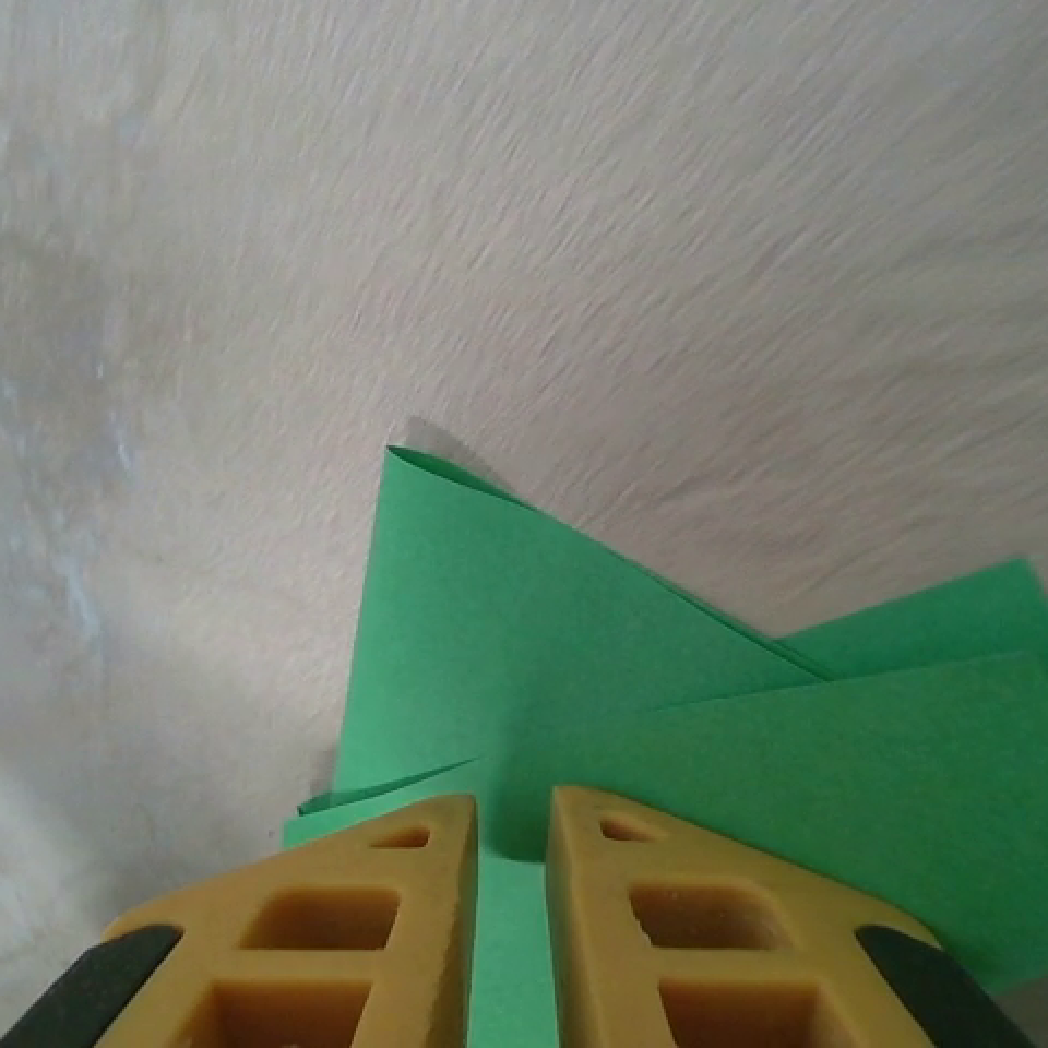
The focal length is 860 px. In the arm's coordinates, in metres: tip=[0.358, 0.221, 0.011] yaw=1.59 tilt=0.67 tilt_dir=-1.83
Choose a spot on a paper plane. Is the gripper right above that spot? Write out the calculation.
Paper plane: at (695, 699)
Spot straight below the gripper: (525, 825)
Error right in the image ≈ 0.019 m
Error up in the image ≈ 0.023 m
Image right, in the arm's axes = (cos(yaw), sin(yaw)) = (cos(1.59), sin(1.59)) = (-0.019, 1.000)
Image up, in the arm's axes = (-sin(yaw), cos(yaw)) = (-1.000, -0.019)
Move = error right · image right + error up · image up = 0.019 · (-0.019, 1.000) + 0.023 · (-1.000, -0.019) = (-0.023, 0.019) m
Target = tip + move = (0.358, 0.221) + (-0.023, 0.019) = (0.335, 0.240) m
Distance to move = √((-0.023)² + 0.019²) = 0.030 m
Lined up (within 0.02 m)? 0.030 ≥ 0.02, so no
